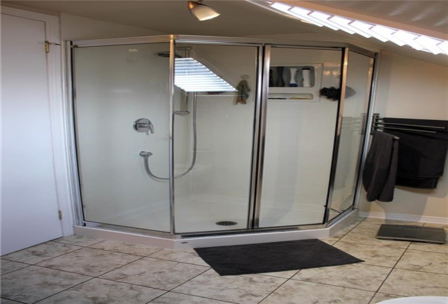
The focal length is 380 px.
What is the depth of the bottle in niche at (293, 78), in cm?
339.3
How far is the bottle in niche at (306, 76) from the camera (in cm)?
347.7
